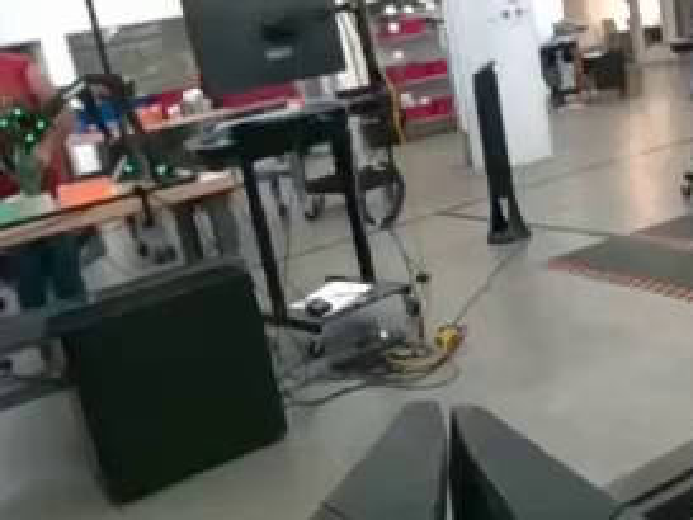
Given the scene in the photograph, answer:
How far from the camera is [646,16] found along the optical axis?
479.3 cm

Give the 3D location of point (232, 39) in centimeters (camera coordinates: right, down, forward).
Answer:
(-31.5, -61.0, 231.7)

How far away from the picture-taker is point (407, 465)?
0.276ft

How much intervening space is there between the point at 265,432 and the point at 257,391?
4.76 inches

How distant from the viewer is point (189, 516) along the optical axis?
2.019 meters

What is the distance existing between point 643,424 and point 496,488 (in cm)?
207.4

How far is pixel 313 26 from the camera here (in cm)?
249.9

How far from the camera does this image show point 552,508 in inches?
2.87

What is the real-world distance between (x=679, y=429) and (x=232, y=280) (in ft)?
3.865

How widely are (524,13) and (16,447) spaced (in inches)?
131.20

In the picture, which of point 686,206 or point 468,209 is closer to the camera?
point 686,206

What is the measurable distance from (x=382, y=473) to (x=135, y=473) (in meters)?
2.198

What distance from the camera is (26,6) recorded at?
12.824ft

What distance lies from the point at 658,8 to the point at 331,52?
300.0 cm

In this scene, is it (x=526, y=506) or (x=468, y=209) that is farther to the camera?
(x=468, y=209)

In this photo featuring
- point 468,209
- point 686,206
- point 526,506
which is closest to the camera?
point 526,506

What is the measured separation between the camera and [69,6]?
13.069 feet

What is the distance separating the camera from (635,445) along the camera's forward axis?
1.906 metres

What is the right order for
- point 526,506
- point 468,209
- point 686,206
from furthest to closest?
1. point 468,209
2. point 686,206
3. point 526,506

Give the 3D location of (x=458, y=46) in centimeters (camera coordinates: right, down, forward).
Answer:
(60.4, -114.2, 445.5)

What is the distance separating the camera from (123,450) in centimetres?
211.9

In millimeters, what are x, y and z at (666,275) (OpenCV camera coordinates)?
(1128, 55, 2859)
